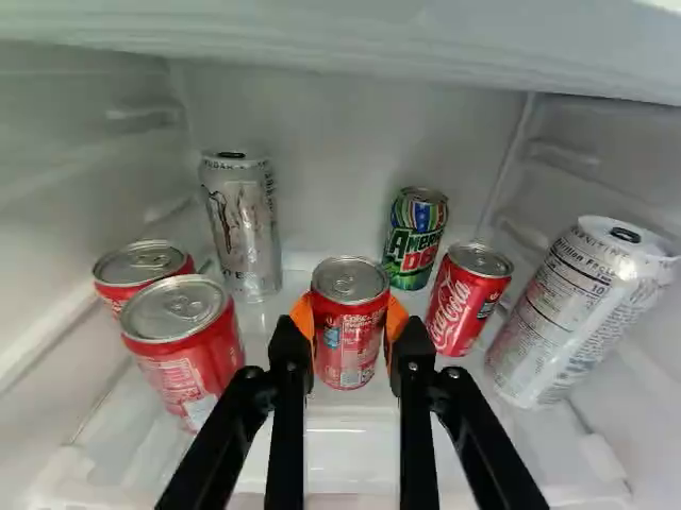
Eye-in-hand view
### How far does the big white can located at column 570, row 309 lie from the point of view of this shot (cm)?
Around 16.1 cm.

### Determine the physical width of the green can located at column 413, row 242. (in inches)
Something like 2.3 in.

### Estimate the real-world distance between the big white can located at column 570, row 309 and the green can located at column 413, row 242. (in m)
My estimate is 0.151 m.

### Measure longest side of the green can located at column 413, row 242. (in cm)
It's about 12.2 cm long.

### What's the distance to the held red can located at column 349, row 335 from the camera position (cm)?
About 15.4 cm from the camera.

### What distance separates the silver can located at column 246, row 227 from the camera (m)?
Around 0.236 m.

